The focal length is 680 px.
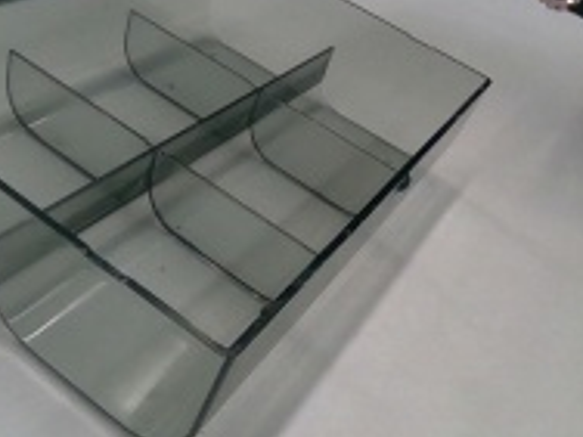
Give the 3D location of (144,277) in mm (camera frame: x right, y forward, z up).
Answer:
(-42, 185, -17)

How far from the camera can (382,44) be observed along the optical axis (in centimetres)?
26.8

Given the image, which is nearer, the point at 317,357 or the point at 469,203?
the point at 317,357

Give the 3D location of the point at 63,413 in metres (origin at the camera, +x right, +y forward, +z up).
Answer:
(-0.052, 0.148, -0.045)

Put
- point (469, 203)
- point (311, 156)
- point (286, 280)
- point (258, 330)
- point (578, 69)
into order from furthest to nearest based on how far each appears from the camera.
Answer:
1. point (578, 69)
2. point (469, 203)
3. point (311, 156)
4. point (286, 280)
5. point (258, 330)

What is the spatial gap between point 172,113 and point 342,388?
0.404 feet

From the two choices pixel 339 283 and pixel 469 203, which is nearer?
pixel 339 283

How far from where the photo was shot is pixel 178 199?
0.208 m

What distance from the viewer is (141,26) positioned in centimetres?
24.8

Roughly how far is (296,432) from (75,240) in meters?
0.077

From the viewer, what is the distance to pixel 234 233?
0.212 m

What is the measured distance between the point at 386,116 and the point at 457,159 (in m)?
0.042

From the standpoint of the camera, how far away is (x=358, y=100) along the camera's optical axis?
0.286m

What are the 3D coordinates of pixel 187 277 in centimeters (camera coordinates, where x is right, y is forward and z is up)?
(-3.0, 19.1, -1.7)

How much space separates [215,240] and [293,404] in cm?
5.8

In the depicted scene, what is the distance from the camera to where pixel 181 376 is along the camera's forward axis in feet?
0.422

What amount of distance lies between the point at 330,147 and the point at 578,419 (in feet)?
0.414

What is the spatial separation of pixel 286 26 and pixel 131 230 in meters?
0.131

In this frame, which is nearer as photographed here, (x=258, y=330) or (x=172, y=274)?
(x=258, y=330)

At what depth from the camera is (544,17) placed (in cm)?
50.8

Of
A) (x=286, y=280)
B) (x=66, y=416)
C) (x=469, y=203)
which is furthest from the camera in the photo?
(x=469, y=203)

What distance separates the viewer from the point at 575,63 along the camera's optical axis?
45.4cm

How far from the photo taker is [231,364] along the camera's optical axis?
0.396ft
